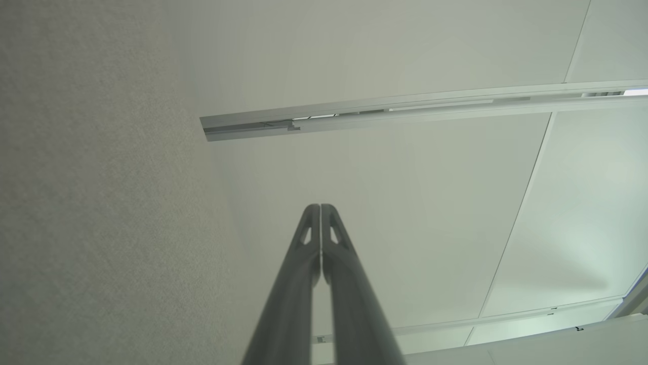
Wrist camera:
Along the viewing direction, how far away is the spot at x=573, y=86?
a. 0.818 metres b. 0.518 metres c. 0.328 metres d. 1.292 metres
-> b
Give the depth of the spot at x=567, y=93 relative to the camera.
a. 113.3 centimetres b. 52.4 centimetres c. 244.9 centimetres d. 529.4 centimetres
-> b
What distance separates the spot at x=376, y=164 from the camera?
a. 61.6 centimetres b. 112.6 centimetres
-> a
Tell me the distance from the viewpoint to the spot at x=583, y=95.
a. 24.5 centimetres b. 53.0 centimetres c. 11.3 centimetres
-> b
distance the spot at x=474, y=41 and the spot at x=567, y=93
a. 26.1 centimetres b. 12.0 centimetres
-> a
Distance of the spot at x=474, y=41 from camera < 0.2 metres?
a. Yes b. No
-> b
